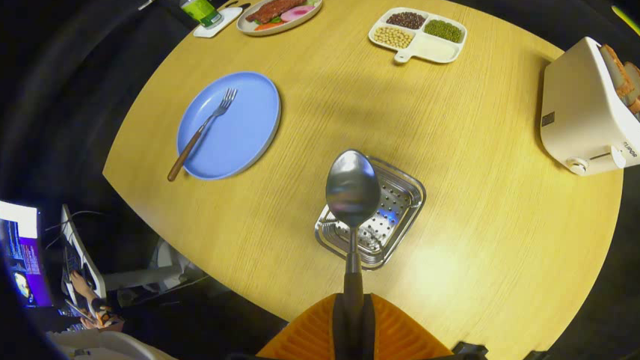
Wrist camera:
the desk at pixel [484, 147] z distance from camera: 28.4 cm
depth reading for the holder at pixel [395, 219]: 28.1 cm
real distance the desk at pixel [484, 147] to the point at [443, 334]: 31.0 cm
foreground pick, the point at [282, 50] vs the point at [428, 111]: the point at [428, 111]
Euclidean distance the point at [484, 333] to the holder at pixel [395, 219]: 24.6 cm
